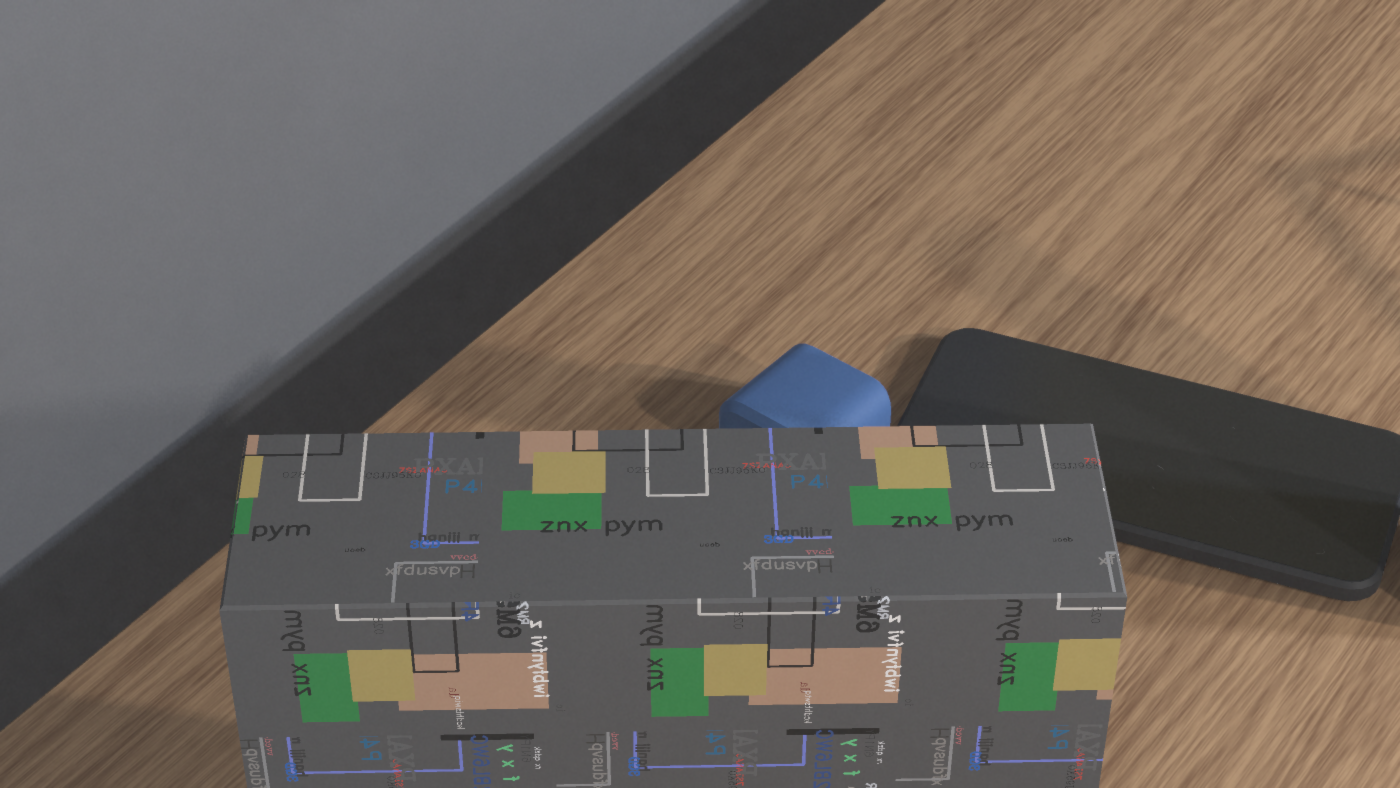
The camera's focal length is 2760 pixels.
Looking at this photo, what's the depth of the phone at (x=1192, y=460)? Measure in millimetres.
862 mm
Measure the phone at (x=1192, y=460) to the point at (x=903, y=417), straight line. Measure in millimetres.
92 mm
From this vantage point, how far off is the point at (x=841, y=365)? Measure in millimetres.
869 mm
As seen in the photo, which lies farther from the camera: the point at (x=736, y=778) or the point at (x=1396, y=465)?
The point at (x=1396, y=465)
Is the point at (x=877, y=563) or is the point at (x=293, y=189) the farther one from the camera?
The point at (x=293, y=189)
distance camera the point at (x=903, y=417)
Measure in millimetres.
878 mm
